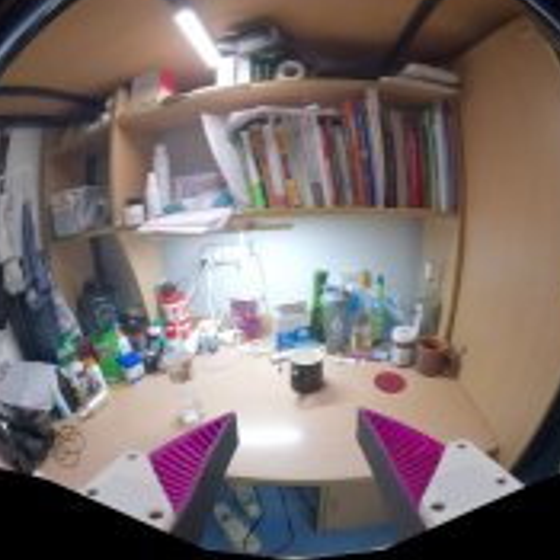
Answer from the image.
(1) Need the camera-distance difference: the bookshelf at (289,168) minus the worktop at (273,430). Report lengths in inches. Round it.
Solution: 5 inches.
(2) Need the camera-distance difference: the spot at (264,318) minus the dark cup at (305,372). Report lengths in inches. Round it.
Solution: 18 inches.
(3) Need the camera-distance difference: the spot at (81,174) minus the spot at (392,401). Report lengths in inches. Round it.
Solution: 11 inches.
(4) Need the camera-distance difference: the spot at (75,424) minus the spot at (184,494). Report lengths in inches. Round it.
Solution: 19 inches.
(5) Estimate the distance that separates the worktop at (273,430) and the spot at (81,174). Report lengths in inches. Round it.
Solution: 49 inches.
